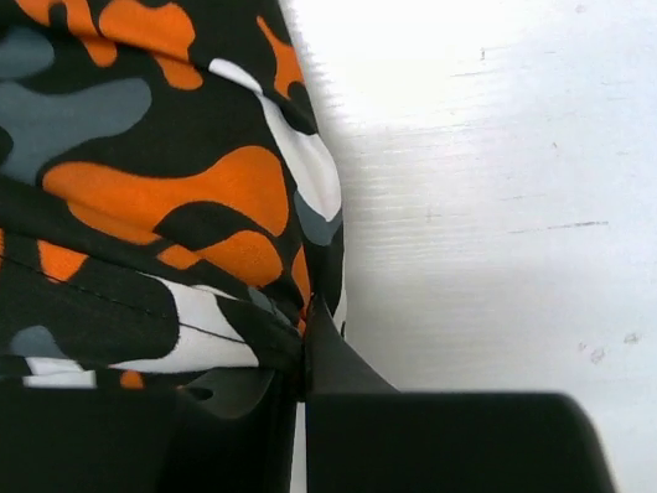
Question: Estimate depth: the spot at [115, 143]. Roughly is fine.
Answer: roughly 15 centimetres

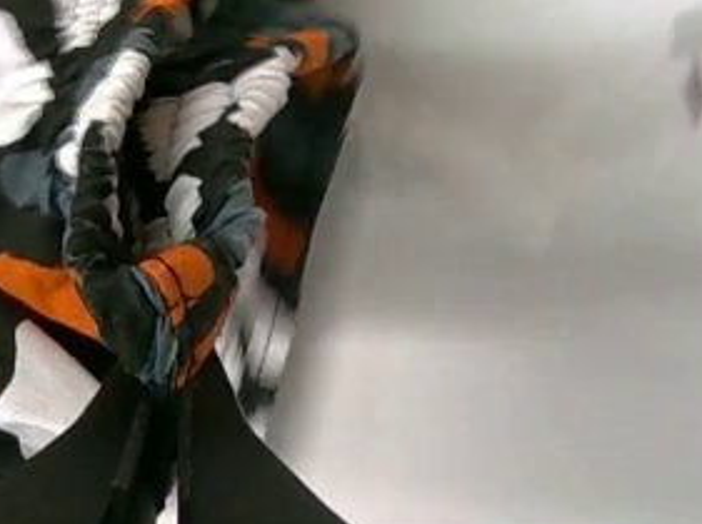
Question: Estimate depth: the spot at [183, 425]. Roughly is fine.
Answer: roughly 11 centimetres

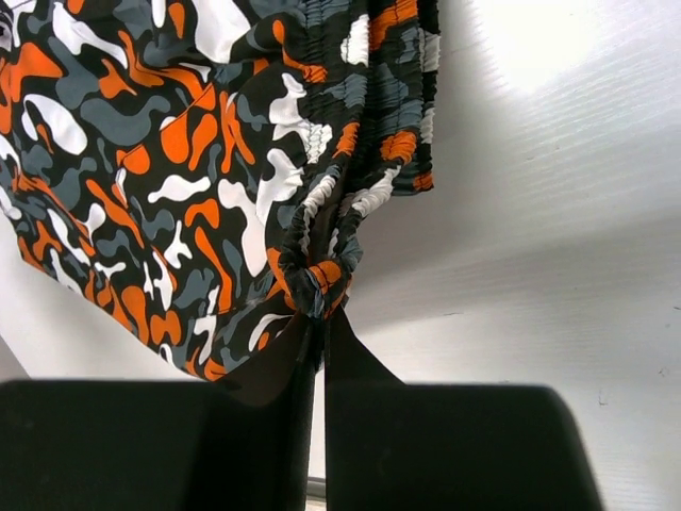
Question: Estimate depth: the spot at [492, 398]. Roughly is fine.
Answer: roughly 3 centimetres

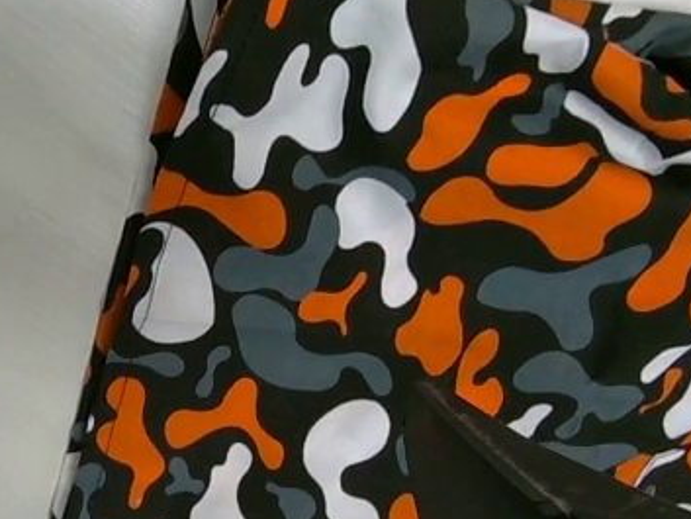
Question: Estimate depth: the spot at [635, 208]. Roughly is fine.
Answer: roughly 28 centimetres

